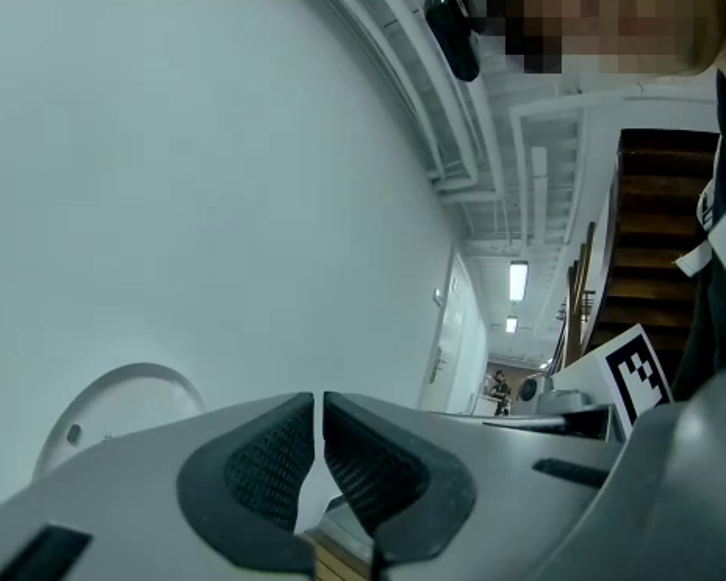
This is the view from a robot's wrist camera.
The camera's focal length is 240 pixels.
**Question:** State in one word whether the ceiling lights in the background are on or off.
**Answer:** On

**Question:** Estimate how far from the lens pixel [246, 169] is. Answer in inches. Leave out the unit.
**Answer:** 22.4

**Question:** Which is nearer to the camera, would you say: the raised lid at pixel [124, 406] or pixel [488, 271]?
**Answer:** raised lid at pixel [124, 406]

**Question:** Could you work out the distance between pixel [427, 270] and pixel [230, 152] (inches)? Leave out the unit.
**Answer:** 60.6

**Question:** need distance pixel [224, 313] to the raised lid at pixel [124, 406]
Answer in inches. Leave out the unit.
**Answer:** 12.9

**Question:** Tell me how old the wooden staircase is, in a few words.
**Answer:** Can't tell from the photo

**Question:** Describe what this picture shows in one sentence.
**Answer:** A dark-tipped gripper is seen up close beside a pale wall, with a rounded white object at lower left and, to the right, a white door, a black-and-white square marker, dark brown stairs and part of a person under a ceiling with exposed white pipes.

